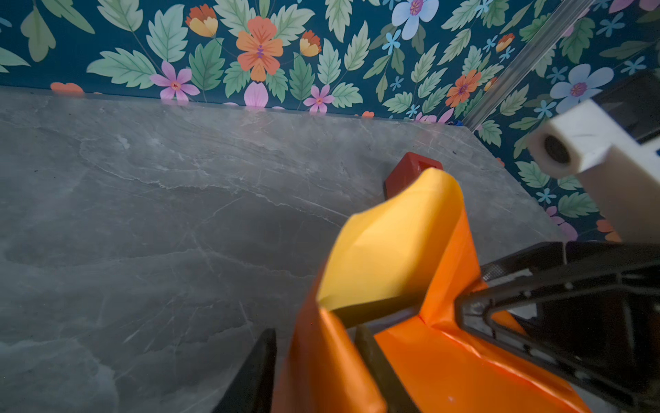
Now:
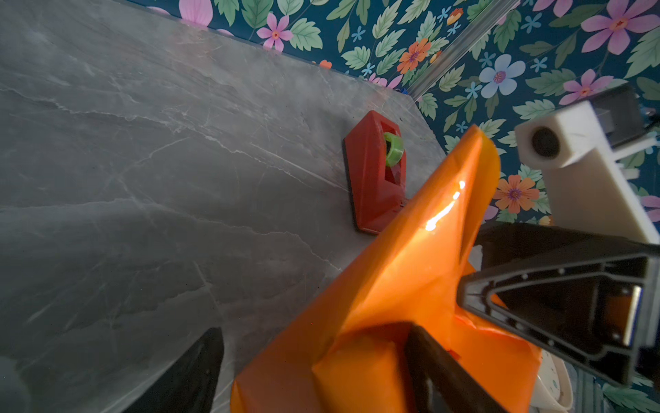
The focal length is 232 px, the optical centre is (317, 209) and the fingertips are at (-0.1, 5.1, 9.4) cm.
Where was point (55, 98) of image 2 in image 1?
[159, 180]
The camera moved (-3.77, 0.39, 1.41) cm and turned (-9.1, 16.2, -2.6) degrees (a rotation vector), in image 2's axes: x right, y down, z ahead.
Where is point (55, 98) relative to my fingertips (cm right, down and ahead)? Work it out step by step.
In image 1: (159, 180)
Lens distortion: small
Corrected for the turn = (159, 180) rotated by (9.1, -16.2, 2.6) degrees = (28, 114)
Disparity in x = 28 - 55 = -27 px
Pixels from centre = 28 - 317 = -289 px
Depth = (focal length * move right - pixels from centre * move ahead) / disparity = (232 * (-3.77) - (-289) * 1.41) / (-27) = (-874.64 - (-407.49)) / (-27) = -467.15 / (-27) = 17.3 cm
Right of the camera ≈ -19.5 cm
Down from the camera ≈ -7.8 cm
Offset = (right, down, depth) - fingertips = (-19.5, -7.8, 17.3) - (-0.1, 5.1, 9.4) = (-19.4, -12.9, 7.9) cm
Between the fingers? no
